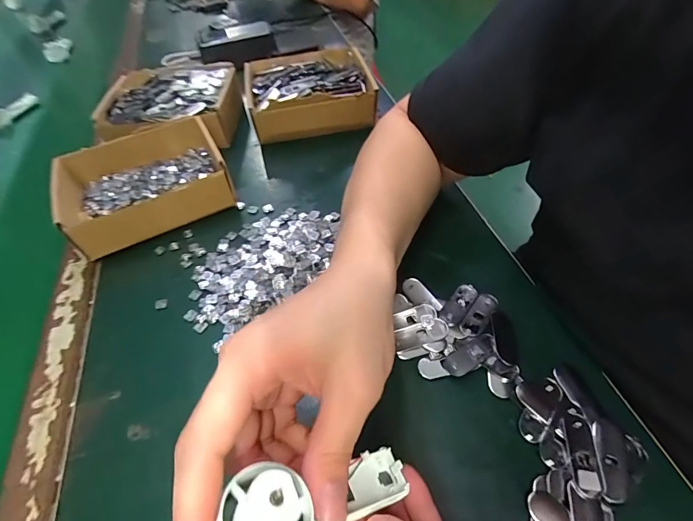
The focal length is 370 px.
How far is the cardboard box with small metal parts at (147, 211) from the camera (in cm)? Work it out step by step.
Opposite edges: (53, 219), (221, 152)
True span ~ 20.6 cm
Span in the image = sqrt((221 - 53)**2 + (219 - 152)**2) = 181 px
Depth = focal length * true span / span in the image = 370 * 20.6 / 181 = 42.1 cm
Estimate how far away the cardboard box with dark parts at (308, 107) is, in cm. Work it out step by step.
Opposite edges: (246, 105), (377, 84)
True span ~ 19.0 cm
Span in the image = sqrt((377 - 246)**2 + (105 - 84)**2) = 133 px
Depth = focal length * true span / span in the image = 370 * 19.0 / 133 = 52.9 cm
